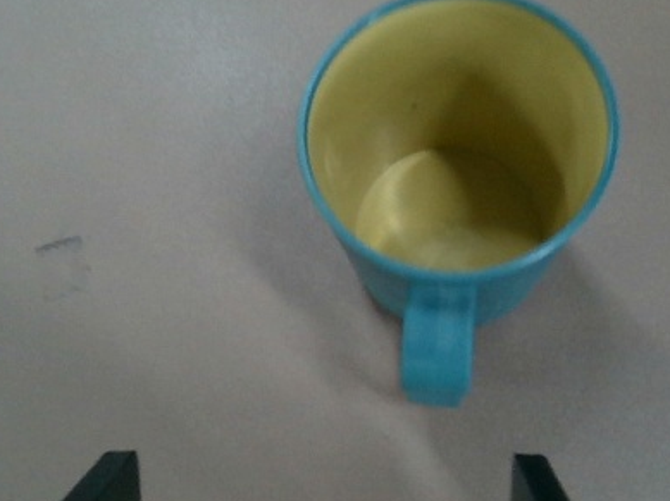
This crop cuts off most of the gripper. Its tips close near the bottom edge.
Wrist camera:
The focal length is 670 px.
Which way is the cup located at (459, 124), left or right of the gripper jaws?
right

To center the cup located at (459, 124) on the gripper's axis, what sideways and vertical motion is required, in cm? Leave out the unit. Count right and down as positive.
(4.5, -9.9)

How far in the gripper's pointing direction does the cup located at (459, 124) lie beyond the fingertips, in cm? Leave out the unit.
9.6

